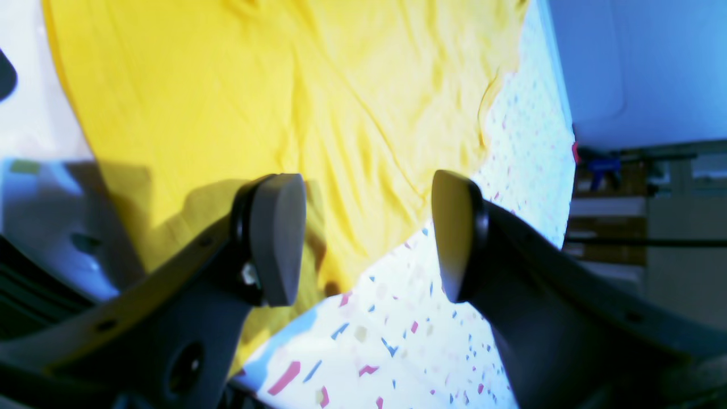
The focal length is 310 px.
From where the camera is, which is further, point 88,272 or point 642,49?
point 642,49

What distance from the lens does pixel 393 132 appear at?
25.2 cm

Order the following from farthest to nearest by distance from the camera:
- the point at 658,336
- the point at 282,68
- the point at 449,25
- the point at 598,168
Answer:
the point at 598,168 > the point at 449,25 > the point at 282,68 > the point at 658,336

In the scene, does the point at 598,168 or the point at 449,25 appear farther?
the point at 598,168

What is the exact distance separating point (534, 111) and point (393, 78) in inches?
15.77

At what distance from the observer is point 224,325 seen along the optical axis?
7.8 cm

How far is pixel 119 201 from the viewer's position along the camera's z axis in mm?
127

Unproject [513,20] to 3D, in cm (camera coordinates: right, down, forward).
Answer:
(22.3, -27.8, 46.4)

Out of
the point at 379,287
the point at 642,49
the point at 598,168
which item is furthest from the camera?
the point at 598,168

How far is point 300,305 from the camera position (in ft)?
0.618

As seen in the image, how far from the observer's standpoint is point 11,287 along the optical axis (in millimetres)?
106

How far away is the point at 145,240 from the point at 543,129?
0.645 m

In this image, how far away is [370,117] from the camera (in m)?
0.233

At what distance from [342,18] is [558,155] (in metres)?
0.624

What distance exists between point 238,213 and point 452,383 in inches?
12.46

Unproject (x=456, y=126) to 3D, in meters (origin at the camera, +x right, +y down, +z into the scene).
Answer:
(0.098, -0.083, 0.330)

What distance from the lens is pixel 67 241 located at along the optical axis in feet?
0.381

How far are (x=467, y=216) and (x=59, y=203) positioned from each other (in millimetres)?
145

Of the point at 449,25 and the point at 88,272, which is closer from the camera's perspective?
the point at 88,272

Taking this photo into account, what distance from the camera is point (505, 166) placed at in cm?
43.8

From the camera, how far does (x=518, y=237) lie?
0.075 m

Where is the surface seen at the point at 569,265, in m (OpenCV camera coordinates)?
(0.043, 0.013, 0.066)
